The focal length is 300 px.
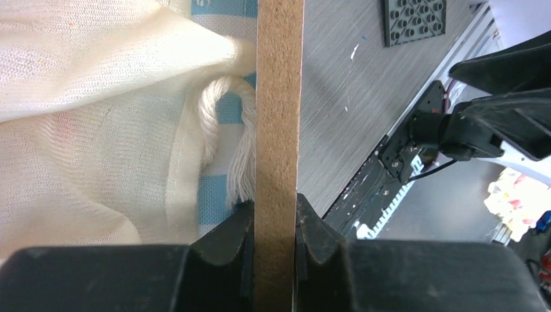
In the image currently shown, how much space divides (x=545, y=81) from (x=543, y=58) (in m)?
0.022

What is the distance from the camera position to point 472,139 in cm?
43.2

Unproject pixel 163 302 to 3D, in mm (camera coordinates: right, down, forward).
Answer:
(-12, 15, 31)

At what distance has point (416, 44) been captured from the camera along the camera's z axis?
0.529 m

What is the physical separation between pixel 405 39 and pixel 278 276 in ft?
1.692

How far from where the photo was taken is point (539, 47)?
0.801 ft

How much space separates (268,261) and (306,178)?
0.374 meters

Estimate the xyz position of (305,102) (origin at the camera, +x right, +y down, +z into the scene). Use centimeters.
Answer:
(4.4, -7.9, 44.1)

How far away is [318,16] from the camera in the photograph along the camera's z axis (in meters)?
0.428

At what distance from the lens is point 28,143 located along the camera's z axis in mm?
133

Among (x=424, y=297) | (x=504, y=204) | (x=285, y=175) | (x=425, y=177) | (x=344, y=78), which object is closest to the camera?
(x=424, y=297)

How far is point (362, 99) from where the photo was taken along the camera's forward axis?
0.491 m

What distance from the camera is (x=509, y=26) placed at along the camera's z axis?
615mm

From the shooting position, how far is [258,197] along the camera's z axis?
0.096 metres

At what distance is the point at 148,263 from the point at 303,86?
42.1 cm

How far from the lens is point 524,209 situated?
719 mm

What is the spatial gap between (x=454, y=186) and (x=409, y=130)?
0.222 metres

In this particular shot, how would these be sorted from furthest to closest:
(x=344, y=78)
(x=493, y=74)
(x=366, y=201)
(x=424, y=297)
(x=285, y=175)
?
(x=366, y=201)
(x=344, y=78)
(x=493, y=74)
(x=285, y=175)
(x=424, y=297)

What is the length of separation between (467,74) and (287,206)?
26.3cm

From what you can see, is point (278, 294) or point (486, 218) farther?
point (486, 218)

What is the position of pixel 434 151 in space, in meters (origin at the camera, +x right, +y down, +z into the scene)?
(0.319, -0.009, 0.593)

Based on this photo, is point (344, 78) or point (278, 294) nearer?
point (278, 294)
